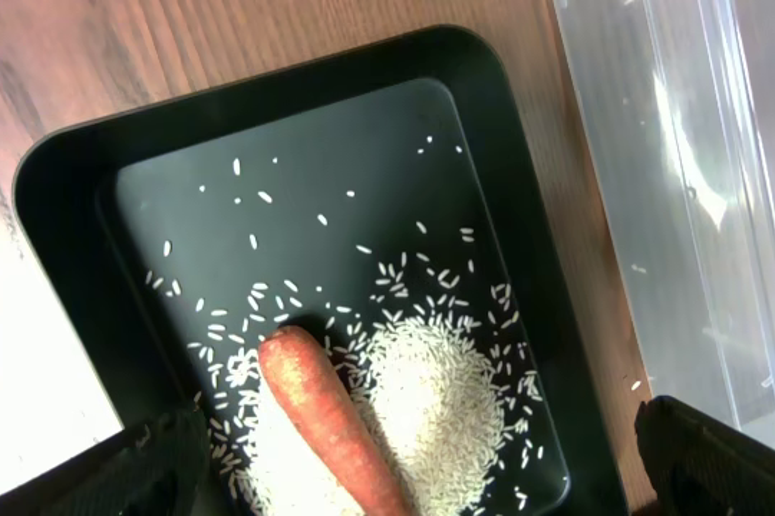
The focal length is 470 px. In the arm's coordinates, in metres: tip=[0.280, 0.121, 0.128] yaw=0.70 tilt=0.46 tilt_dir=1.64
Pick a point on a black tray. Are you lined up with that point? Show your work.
Black tray: pixel (325, 123)
Going straight down, the gripper lands at: (339, 303)
Offset right in the image ~ -0.006 m
Offset up in the image ~ 0.085 m
Image right, in the arm's axes = (cos(yaw), sin(yaw)) = (cos(0.70), sin(0.70)) = (0.765, 0.644)
Image up, in the arm's axes = (-sin(yaw), cos(yaw)) = (-0.644, 0.765)
Move = offset right * image right + offset up * image up = -0.006 * (0.765, 0.644) + 0.085 * (-0.644, 0.765) = (-0.059, 0.061) m
Target = tip + move = (0.280, 0.121) + (-0.059, 0.061) = (0.221, 0.182) m
Distance to move = sqrt((-0.059)**2 + 0.061**2) = 0.085 m
Lined up (within 0.02 m)? 0.085 >= 0.02, so no
